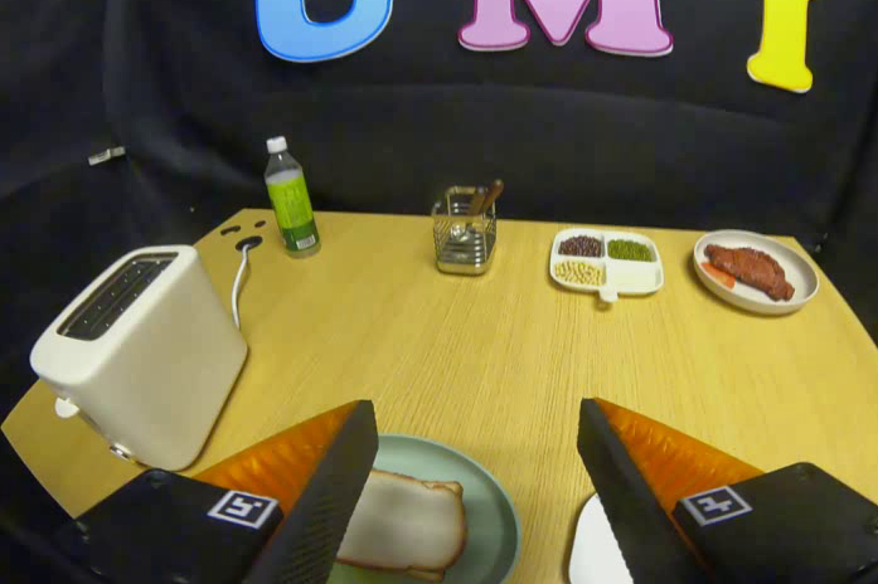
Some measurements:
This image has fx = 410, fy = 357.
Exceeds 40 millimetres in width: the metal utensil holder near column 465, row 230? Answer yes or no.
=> Yes.
